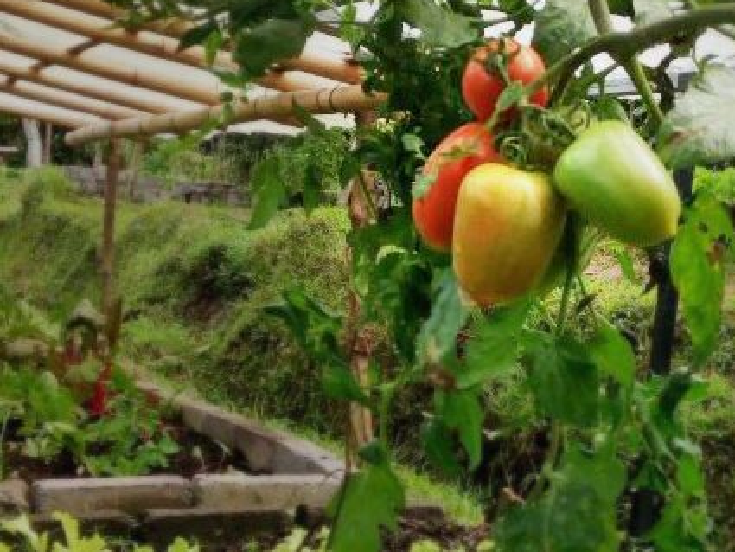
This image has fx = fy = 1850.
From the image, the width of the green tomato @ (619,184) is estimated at 5 centimetres.
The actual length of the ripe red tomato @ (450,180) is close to 7 centimetres.
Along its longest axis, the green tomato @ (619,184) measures 7 centimetres.
